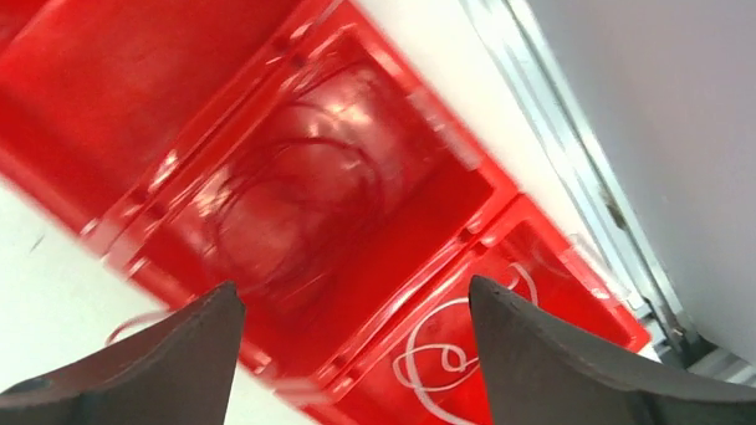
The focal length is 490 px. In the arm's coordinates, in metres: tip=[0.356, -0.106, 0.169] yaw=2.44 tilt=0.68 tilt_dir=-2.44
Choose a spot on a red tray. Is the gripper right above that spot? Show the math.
Red tray: at (321, 201)
Going straight down, the gripper lands at: (325, 206)
Offset right in the picture ≈ -0.003 m
Offset up in the picture ≈ 0.003 m
Picture right, in the arm's axes = (cos(yaw), sin(yaw)) = (cos(2.44), sin(2.44)) = (-0.764, 0.645)
Picture up, in the arm's axes = (-sin(yaw), cos(yaw)) = (-0.645, -0.764)
Move = offset right · picture right + offset up · picture up = -0.003 · (-0.764, 0.645) + 0.003 · (-0.645, -0.764) = (0.000, -0.004) m
Goal = tip + move = (0.356, -0.106) + (0.000, -0.004) = (0.356, -0.110) m
Distance to move = √(0.000² + (-0.004)²) = 0.004 m
Lined up (within 0.02 m)? 0.004 < 0.02, so yes
